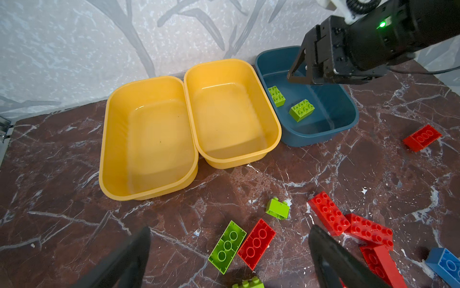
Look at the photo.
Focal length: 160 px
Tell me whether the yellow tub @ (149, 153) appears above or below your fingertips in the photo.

above

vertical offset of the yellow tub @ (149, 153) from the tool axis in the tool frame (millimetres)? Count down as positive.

87

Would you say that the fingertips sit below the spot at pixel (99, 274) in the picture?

no

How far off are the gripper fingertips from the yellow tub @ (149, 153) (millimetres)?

310

